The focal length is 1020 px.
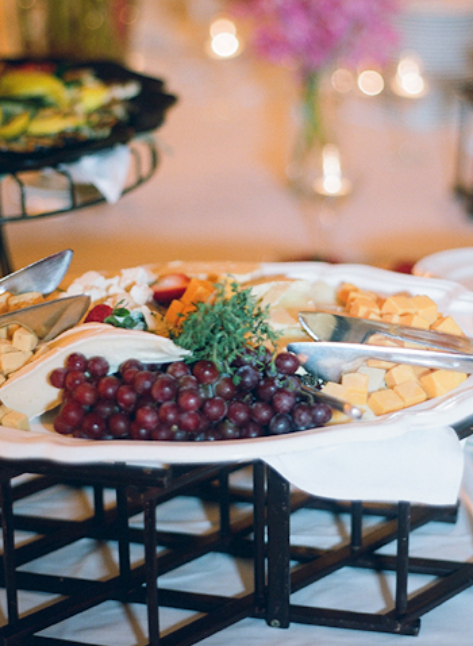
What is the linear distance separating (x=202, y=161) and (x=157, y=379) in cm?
200

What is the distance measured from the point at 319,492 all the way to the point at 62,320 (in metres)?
0.40

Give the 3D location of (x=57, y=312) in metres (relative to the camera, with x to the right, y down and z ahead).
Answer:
(-0.22, -0.01, 1.24)

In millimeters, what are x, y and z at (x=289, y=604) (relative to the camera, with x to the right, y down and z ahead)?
(63, 335, 1228)

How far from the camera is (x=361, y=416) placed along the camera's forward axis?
1082 millimetres

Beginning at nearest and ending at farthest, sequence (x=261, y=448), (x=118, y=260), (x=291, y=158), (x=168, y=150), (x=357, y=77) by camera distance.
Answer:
1. (x=261, y=448)
2. (x=168, y=150)
3. (x=118, y=260)
4. (x=291, y=158)
5. (x=357, y=77)

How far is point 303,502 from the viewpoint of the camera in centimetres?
139

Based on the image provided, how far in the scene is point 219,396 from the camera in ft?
3.54

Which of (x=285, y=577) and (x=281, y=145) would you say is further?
(x=281, y=145)

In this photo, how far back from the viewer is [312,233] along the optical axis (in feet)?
8.29

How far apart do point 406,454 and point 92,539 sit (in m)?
0.52

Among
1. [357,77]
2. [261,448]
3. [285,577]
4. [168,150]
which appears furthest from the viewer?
[357,77]

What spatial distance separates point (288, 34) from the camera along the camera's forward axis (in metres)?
2.33

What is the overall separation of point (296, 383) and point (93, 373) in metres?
0.22

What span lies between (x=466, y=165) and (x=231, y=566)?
1.89 meters

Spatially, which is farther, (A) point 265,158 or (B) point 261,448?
(A) point 265,158

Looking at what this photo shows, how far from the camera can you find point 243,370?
3.56 ft

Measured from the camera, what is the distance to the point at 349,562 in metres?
1.31

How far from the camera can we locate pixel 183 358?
114 centimetres

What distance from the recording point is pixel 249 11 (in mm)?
2366

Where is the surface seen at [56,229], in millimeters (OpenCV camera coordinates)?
(-470, -245, 2633)

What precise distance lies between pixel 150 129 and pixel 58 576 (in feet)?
2.45
